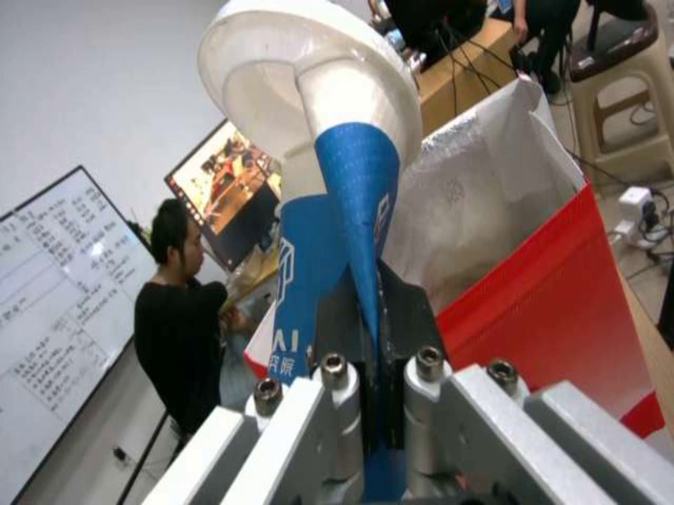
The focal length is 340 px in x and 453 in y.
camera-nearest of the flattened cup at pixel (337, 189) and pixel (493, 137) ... the flattened cup at pixel (337, 189)
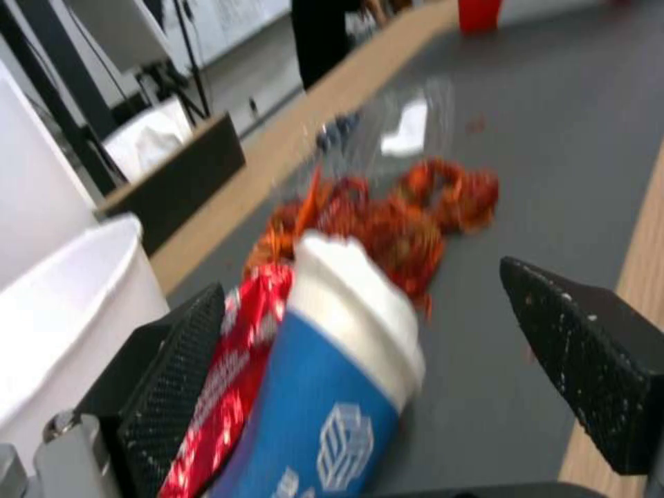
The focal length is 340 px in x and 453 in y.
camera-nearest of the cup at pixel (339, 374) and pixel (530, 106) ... the cup at pixel (339, 374)
